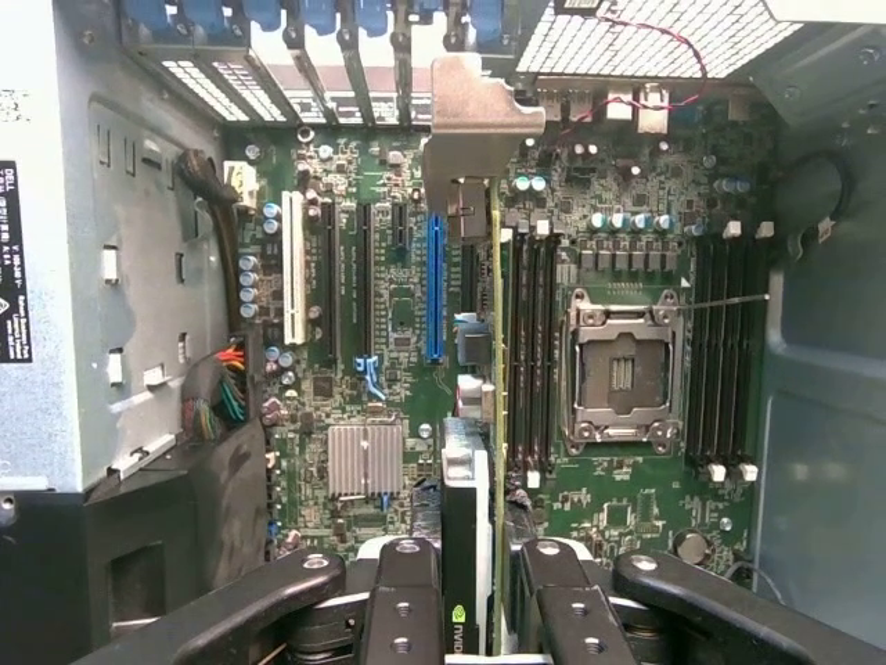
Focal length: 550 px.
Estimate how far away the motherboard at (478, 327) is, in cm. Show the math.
True span: about 31.3 cm
Edges: (246, 318), (760, 338)
Apparent span = sqrt((760 - 246)^2 + (338 - 318)^2) = 514 px
Depth = focal length * true span / apparent span = 550 * 31.3 / 514 = 33.5 cm
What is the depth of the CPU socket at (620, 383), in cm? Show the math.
True span: about 8.3 cm
Edges: (620, 440), (622, 304)
Apparent span = sqrt((622 - 620)^2 + (440 - 304)^2) = 136 px
Depth = focal length * true span / apparent span = 550 * 8.3 / 136 = 33.6 cm
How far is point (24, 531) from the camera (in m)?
0.180
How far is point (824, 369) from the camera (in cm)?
29.1
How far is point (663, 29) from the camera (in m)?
0.209
